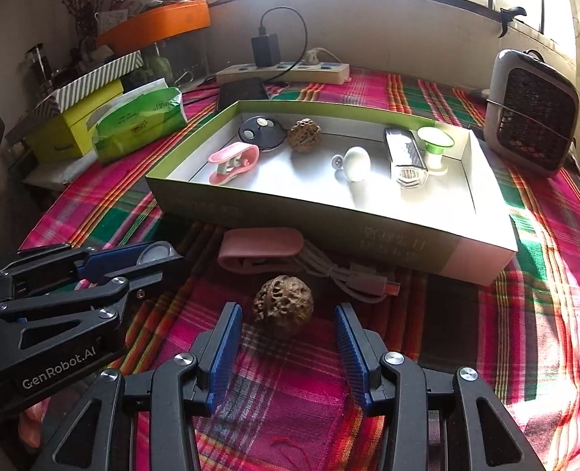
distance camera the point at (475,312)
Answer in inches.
4.1 inches
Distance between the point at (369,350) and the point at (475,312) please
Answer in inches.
2.9 inches
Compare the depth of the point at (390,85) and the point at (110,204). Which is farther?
The point at (390,85)
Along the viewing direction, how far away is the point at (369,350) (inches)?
3.1 inches
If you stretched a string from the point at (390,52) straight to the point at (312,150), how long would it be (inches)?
15.1 inches
